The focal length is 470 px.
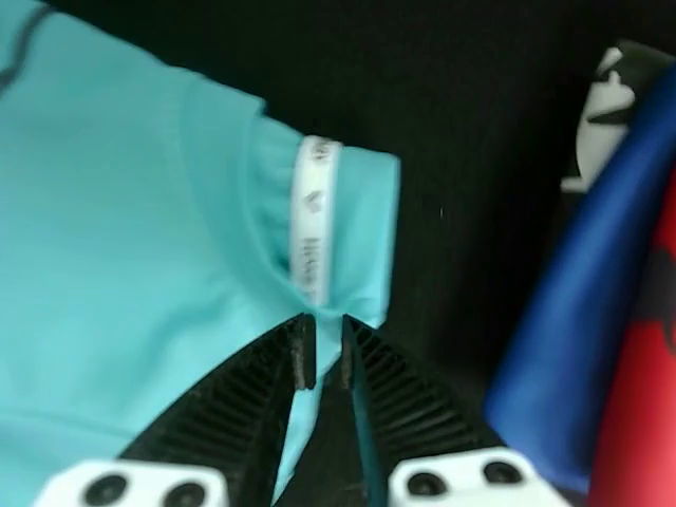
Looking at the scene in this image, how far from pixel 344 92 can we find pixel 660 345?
122mm

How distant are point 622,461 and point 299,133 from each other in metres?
0.137

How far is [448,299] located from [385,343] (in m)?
0.065

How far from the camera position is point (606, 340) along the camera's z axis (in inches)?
5.42

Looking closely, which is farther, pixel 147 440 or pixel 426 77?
pixel 426 77

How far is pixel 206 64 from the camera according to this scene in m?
0.162

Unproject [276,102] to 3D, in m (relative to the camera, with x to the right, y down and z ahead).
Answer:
(-0.026, -0.052, 0.164)

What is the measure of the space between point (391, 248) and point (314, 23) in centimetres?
8.2

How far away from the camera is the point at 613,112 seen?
0.152m

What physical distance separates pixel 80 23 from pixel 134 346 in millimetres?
107

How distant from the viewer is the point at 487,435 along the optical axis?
0.086 meters

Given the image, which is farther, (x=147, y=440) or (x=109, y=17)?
(x=109, y=17)

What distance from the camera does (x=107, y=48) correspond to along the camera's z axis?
15.5 centimetres

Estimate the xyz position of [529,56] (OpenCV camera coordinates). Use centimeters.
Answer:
(6.2, -7.0, 16.8)

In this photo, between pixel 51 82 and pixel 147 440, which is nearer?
pixel 147 440

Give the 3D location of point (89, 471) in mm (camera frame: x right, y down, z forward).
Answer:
(-40, 33, 72)

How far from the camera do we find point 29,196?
153 mm

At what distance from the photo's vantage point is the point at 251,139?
15.0 centimetres

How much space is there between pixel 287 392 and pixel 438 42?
127 mm

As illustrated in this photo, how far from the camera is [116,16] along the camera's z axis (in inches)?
6.20

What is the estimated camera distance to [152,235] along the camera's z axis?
0.511 feet
